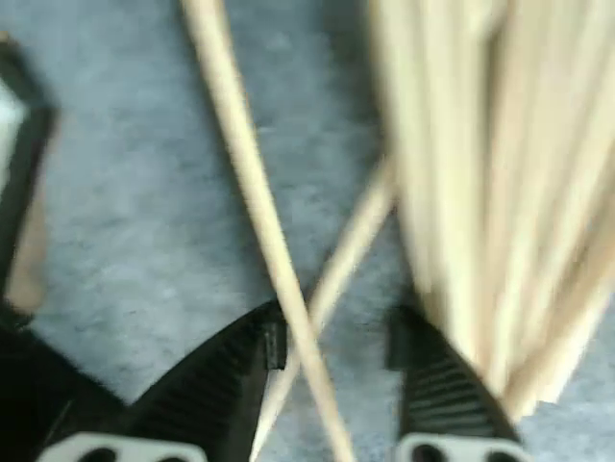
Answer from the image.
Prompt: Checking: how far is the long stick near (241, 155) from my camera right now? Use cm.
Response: Looks like 9.1 centimetres.

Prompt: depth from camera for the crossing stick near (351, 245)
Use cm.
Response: The depth is 10.5 centimetres.

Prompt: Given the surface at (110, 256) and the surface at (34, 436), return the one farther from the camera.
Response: That's the surface at (34, 436).

